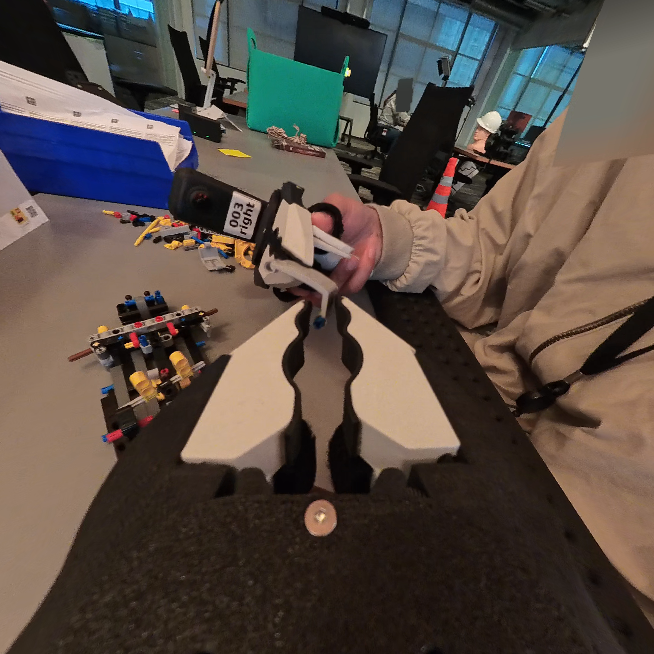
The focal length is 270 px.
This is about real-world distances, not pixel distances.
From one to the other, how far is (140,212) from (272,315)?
313 millimetres

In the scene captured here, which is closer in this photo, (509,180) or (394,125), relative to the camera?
(509,180)

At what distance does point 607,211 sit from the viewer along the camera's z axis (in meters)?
0.256

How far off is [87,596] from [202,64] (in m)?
6.767

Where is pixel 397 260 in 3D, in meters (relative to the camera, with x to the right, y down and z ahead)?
(0.084, -0.079, 0.327)

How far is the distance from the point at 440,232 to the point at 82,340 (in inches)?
15.45

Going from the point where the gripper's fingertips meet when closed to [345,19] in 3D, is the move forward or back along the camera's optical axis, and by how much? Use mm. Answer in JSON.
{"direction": "forward", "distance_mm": 4251}

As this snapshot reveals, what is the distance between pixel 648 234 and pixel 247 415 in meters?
0.344

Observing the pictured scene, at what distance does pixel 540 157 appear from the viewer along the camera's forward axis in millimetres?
319

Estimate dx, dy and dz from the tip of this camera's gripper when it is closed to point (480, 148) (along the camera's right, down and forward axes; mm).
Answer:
(1653, -1914, 2809)

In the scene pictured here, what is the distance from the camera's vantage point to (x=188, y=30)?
4.771 m

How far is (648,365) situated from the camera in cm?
20.7

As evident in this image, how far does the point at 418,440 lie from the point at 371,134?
5.860 meters

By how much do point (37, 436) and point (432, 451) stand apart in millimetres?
251

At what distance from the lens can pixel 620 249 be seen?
244mm

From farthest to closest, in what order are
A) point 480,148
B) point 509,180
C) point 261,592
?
point 480,148 > point 509,180 > point 261,592

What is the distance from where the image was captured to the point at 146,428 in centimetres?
7.0

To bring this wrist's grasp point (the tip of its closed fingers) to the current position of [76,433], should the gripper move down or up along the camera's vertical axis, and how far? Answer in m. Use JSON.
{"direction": "down", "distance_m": 0.088}

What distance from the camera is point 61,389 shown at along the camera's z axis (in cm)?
20.8

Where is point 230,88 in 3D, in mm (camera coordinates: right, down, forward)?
(-1074, -2646, 3042)

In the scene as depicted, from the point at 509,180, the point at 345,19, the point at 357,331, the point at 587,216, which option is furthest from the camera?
the point at 345,19

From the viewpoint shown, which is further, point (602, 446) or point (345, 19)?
point (345, 19)

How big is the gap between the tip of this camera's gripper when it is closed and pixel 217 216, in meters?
0.173

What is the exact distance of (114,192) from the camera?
0.435 m

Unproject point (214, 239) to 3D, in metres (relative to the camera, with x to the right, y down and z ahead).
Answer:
(-0.165, -0.128, 0.401)

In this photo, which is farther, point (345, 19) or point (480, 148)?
point (345, 19)

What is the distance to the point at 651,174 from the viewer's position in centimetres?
23.2
